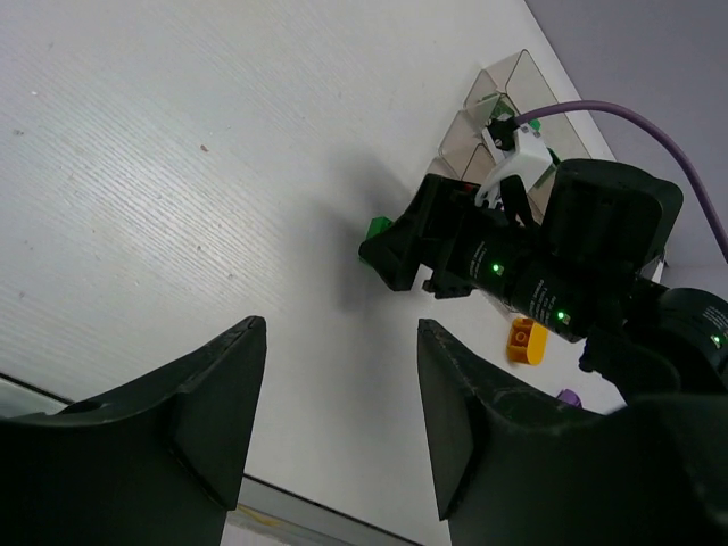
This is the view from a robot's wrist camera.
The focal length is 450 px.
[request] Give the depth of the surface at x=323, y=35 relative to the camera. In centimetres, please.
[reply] 42.6
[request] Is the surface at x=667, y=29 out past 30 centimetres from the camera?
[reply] yes
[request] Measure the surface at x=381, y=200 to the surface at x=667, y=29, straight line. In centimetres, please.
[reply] 47.5
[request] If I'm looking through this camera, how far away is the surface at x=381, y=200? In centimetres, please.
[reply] 46.7
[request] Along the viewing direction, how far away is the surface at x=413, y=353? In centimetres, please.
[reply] 49.1
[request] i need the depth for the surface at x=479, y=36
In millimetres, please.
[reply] 567
